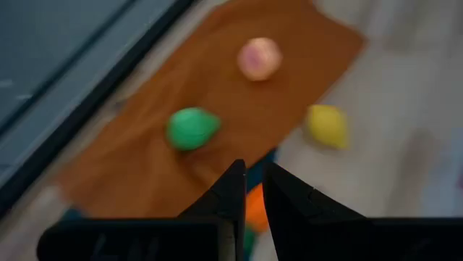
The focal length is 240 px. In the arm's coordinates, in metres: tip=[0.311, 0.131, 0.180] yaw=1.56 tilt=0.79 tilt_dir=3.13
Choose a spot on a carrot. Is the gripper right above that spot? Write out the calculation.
Carrot: pixel (255, 206)
Going straight down, the gripper lands at: (243, 216)
Offset right in the picture ≈ 0.011 m
Offset up in the picture ≈ 0.006 m
Picture right, in the arm's axes = (cos(yaw), sin(yaw)) = (cos(1.56), sin(1.56)) = (0.011, 1.000)
Picture up, in the arm's axes = (-sin(yaw), cos(yaw)) = (-1.000, 0.011)
Move = offset right · picture right + offset up · picture up = 0.011 · (0.011, 1.000) + 0.006 · (-1.000, 0.011) = (-0.006, 0.011) m
Goal = tip + move = (0.311, 0.131) + (-0.006, 0.011) = (0.305, 0.142) m
Distance to move = √((-0.006)² + 0.011²) = 0.013 m
Lined up (within 0.02 m)? 0.013 < 0.02, so yes
